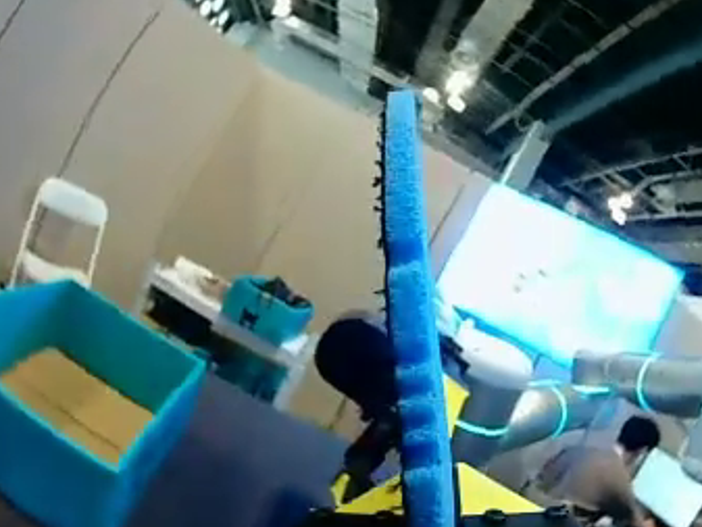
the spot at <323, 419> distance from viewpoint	92.5 in
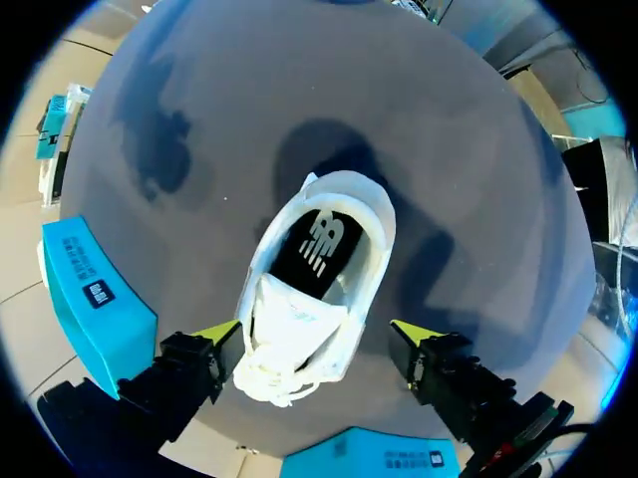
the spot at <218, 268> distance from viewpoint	9.4 in
